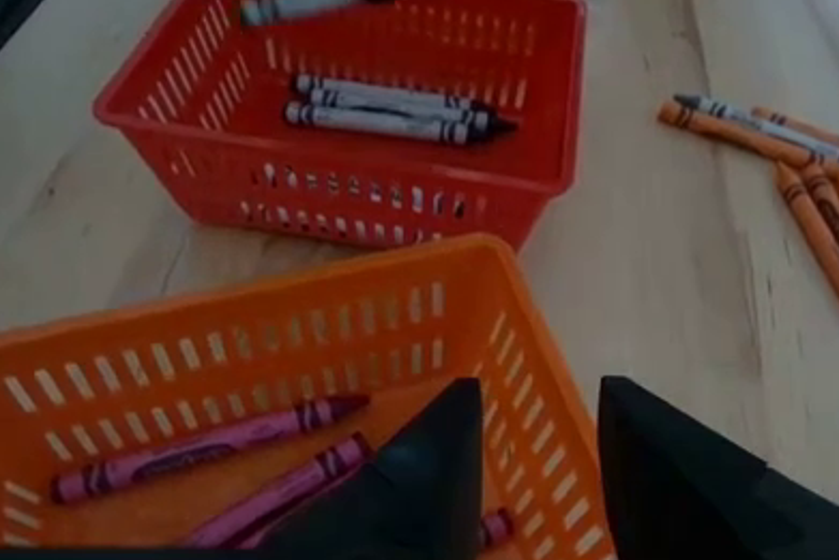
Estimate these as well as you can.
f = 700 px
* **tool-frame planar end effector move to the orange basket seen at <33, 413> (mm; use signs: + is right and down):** -126, 40
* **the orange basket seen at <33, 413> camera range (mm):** 183
